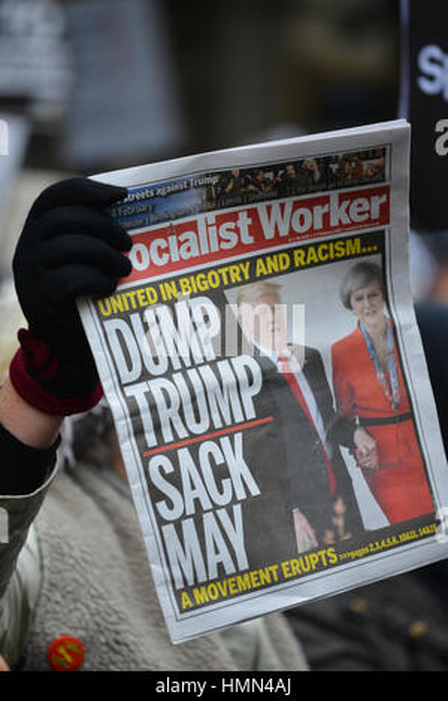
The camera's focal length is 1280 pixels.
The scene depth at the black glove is 42.4 in.
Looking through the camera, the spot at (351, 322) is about 45.8 in away.
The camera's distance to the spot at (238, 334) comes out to 44.7 in.
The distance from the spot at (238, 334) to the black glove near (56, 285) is 6.7 in.
